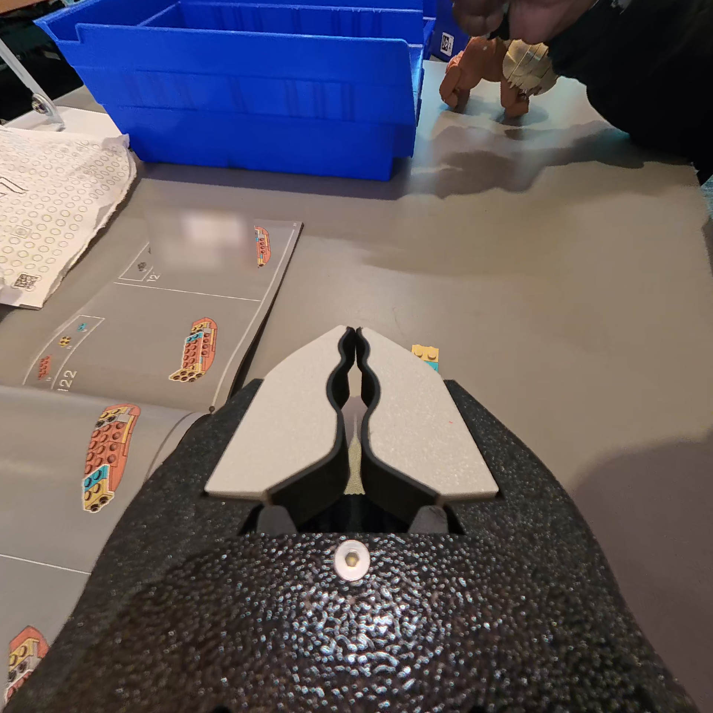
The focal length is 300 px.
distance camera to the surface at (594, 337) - 20 centimeters
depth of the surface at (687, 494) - 15 centimeters
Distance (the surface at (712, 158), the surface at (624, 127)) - 9 centimeters
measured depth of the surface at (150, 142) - 29 centimeters
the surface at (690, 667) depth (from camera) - 12 centimeters
